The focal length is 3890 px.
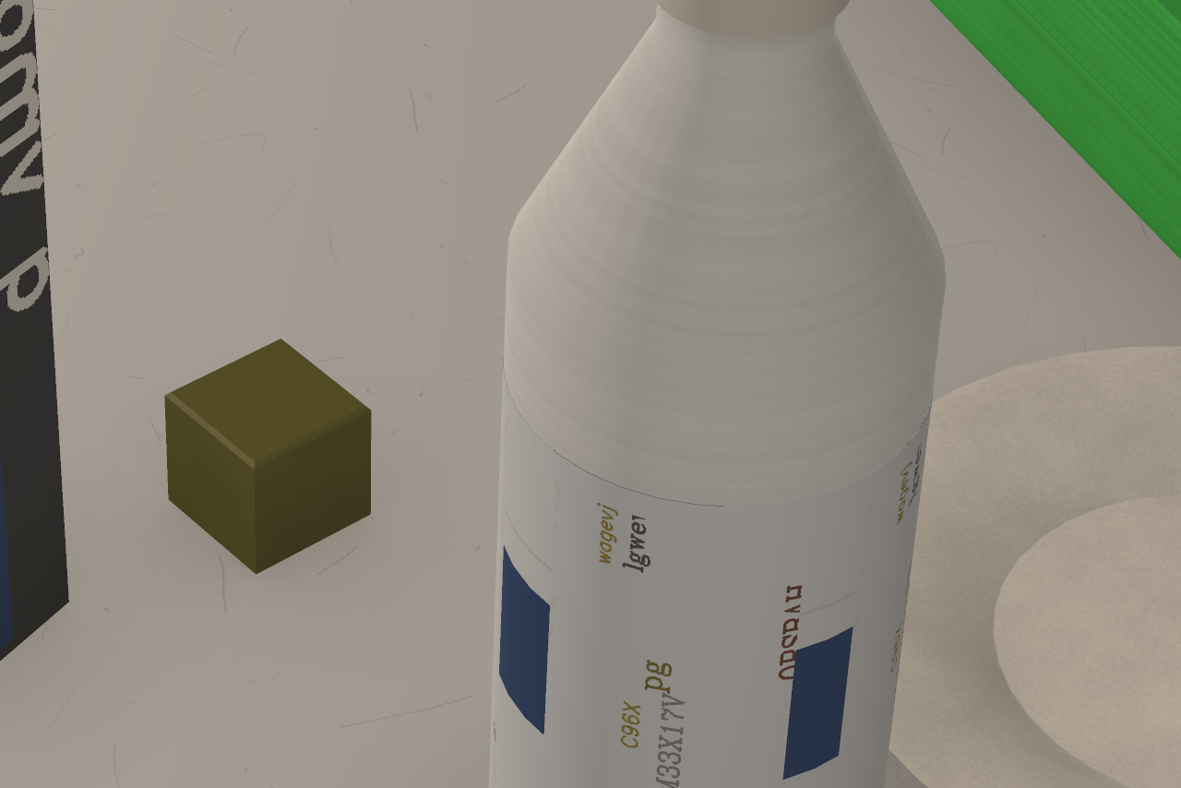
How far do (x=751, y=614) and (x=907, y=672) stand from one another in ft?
0.427

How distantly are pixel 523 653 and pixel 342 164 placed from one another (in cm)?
25.5

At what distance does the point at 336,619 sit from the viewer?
0.740m

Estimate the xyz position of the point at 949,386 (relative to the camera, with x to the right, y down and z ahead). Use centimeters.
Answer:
(7.4, -0.2, 80.2)

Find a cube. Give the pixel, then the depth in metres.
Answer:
[268,455], 0.733 metres

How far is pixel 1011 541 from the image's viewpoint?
75.7 centimetres

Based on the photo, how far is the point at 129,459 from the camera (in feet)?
2.537

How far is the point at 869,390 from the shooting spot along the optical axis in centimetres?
57.4

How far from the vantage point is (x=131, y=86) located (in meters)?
0.874

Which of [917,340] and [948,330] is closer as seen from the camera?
[917,340]

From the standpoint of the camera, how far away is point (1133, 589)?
29.51 inches

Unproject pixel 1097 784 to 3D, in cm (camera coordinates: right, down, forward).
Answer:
(9.2, 7.1, 70.3)

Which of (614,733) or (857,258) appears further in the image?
(614,733)

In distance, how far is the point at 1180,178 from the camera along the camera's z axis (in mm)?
831

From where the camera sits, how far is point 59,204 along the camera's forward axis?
33.00 inches

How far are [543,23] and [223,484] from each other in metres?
0.197

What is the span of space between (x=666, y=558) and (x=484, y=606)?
0.531 ft

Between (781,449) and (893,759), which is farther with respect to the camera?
(893,759)
